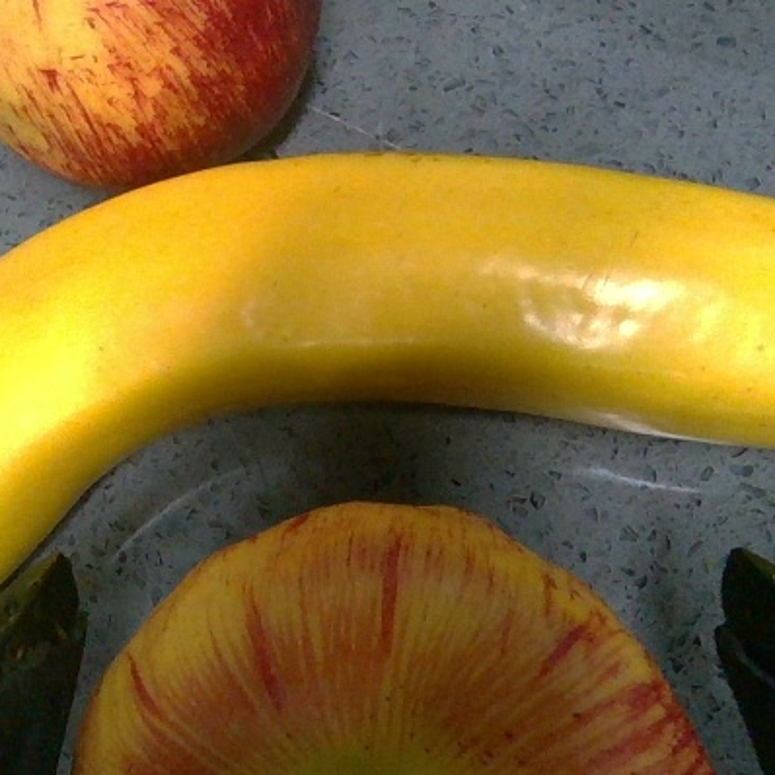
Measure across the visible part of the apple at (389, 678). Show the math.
Actual size ≈ 5.6 cm
Endpoints: (104, 678), (663, 678)
Size in pixels = 663 - 104 = 559 px
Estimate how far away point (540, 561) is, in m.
0.08
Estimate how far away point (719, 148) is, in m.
0.15
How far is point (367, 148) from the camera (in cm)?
16.0
